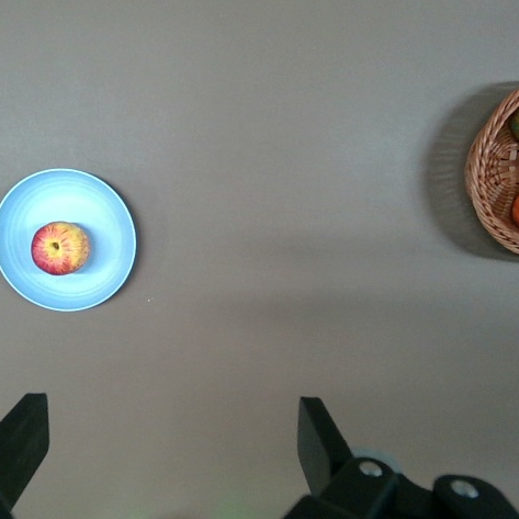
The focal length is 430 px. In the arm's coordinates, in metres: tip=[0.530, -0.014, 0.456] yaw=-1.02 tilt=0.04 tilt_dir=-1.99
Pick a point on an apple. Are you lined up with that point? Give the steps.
Apple: at (59, 247)
Where the gripper would land: (186, 264)
Gap right in the image ≈ -0.163 m
Gap up in the image ≈ 0.035 m
Image right, in the arm's axes = (cos(yaw), sin(yaw)) = (cos(-1.02), sin(-1.02)) = (0.523, -0.852)
Image up, in the arm's axes = (-sin(yaw), cos(yaw)) = (0.852, 0.523)
Move = gap right × image right + gap up × image up = -0.163 × (0.523, -0.852) + 0.035 × (0.852, 0.523) = (-0.055, 0.157) m
New position = tip + move = (0.530, -0.014) + (-0.055, 0.157) = (0.475, 0.143) m
Length of the move = √((-0.055)² + 0.157²) = 0.166 m
Lined up (within 0.02 m)? 0.166 ≥ 0.02, so no
